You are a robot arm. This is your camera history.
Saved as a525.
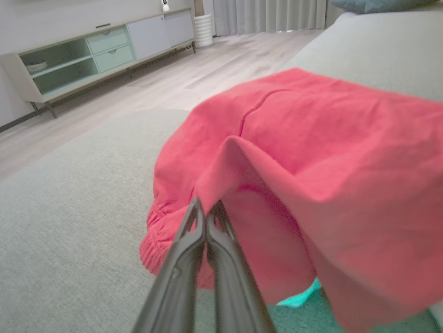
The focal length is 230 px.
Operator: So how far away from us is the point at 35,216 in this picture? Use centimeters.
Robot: 24.2 cm
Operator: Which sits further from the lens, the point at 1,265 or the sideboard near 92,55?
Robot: the sideboard near 92,55
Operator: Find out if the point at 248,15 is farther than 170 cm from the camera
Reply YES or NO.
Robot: YES
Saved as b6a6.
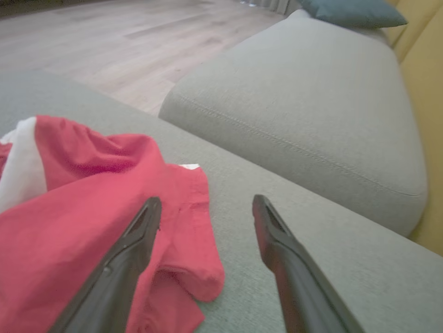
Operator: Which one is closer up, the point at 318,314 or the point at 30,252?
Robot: the point at 318,314
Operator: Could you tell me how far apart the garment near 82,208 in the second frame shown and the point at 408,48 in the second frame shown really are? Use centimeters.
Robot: 147.7 cm
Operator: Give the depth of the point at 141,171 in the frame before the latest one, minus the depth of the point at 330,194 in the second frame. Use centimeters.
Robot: -13.8 cm
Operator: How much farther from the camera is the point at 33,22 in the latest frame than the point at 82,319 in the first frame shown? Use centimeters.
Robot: 135.2 cm
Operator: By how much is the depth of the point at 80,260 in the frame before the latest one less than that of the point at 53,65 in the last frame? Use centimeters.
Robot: 94.7 cm
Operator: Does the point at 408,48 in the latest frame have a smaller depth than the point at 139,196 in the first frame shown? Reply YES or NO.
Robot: NO
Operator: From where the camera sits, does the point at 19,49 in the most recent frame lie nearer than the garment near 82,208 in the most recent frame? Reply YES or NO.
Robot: NO
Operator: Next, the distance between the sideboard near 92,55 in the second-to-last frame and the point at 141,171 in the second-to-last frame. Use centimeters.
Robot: 213.8 cm
